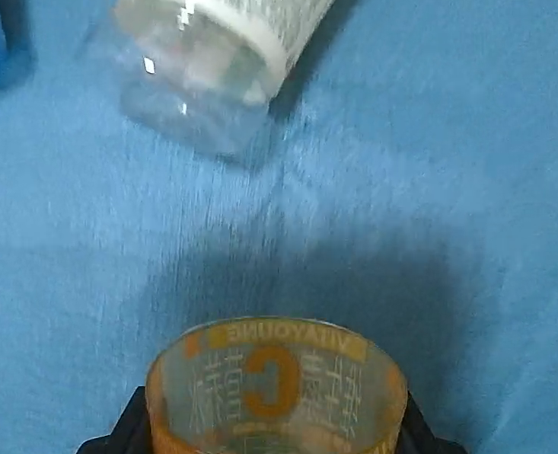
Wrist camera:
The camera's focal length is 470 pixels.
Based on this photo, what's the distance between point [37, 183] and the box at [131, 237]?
Not in view.
what is distance of the pale printed label at [241, 2] to the camera
Around 0.119 m.
What's the distance to point [436, 398] from the camera position?
Around 0.167 m.
